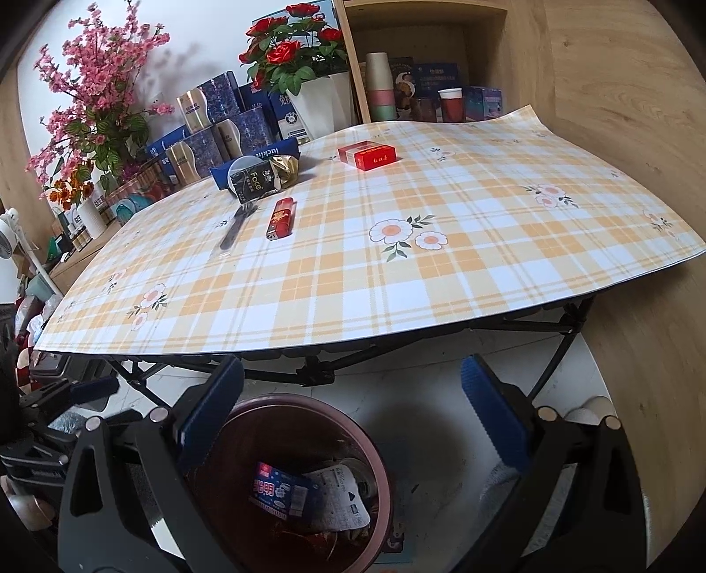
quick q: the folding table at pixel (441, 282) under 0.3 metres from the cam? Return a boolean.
True

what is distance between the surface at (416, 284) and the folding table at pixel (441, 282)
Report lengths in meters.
0.017

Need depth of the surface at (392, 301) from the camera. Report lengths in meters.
0.175

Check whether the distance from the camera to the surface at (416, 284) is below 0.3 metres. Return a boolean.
True

